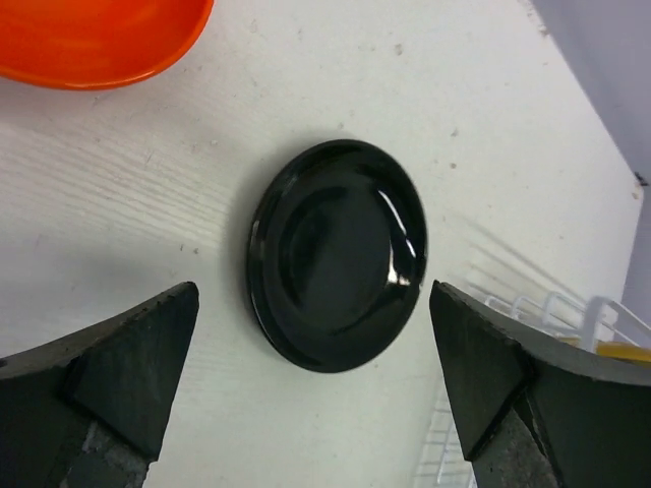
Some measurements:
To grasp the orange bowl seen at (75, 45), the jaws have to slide left.
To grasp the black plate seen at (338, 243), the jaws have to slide right.
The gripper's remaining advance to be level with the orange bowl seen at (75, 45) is 7.9 centimeters.
